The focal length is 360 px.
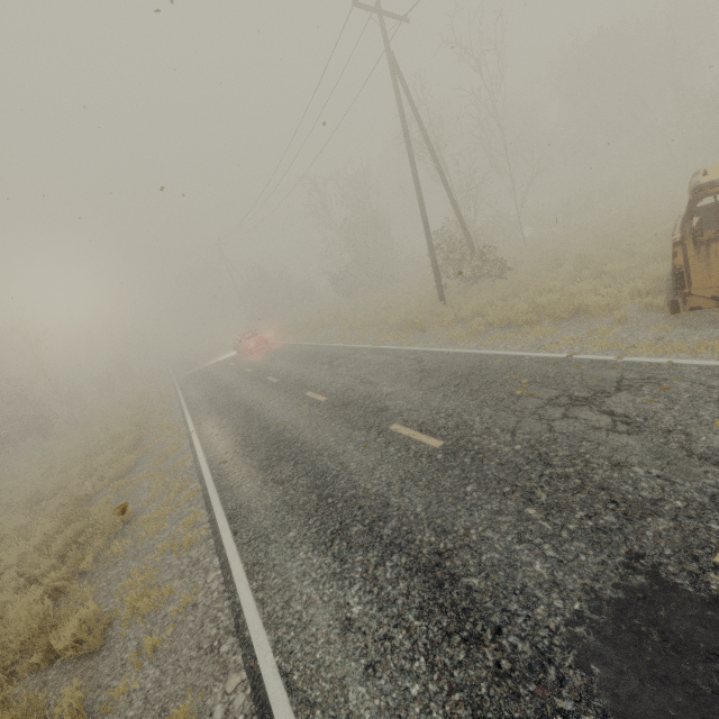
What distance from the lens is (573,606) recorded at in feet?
10.3

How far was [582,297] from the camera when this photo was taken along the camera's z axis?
9.71 metres

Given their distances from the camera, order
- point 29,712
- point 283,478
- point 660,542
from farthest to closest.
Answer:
point 283,478, point 29,712, point 660,542

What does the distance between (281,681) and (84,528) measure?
8078 mm

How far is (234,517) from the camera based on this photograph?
6805 mm

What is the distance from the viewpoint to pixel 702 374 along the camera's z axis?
5.35 meters

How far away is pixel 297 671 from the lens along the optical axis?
3670 mm

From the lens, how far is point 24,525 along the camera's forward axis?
11.1m

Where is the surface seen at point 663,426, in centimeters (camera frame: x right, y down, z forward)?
(391, 86, 463)

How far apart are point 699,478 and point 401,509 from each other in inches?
132

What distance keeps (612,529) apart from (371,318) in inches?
649

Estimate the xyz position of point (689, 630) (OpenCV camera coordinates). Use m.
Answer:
(2.47, 2.03, 2.69)

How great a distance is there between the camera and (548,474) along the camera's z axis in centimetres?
460

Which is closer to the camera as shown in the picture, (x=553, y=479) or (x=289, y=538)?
(x=553, y=479)

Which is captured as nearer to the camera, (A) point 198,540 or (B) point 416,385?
(A) point 198,540

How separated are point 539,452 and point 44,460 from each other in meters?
23.2

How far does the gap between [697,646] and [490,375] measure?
560 cm

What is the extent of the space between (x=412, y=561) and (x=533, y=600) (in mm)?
1351

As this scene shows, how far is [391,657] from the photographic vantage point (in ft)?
11.1

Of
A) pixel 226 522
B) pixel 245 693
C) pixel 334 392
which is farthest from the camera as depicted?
pixel 334 392
